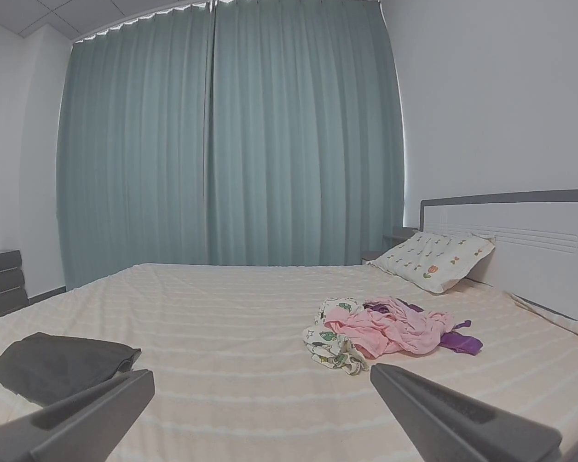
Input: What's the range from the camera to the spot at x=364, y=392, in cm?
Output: About 38.6 centimeters.
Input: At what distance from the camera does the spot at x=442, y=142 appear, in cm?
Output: About 140.3 centimeters from the camera.
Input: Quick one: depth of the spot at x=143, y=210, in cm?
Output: Maybe 185.5 centimeters.
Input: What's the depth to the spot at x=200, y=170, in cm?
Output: It's roughly 185.1 centimeters from the lens.
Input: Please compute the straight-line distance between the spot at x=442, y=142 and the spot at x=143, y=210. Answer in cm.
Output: It's about 234.1 centimeters.
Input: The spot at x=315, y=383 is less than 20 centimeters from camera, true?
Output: no
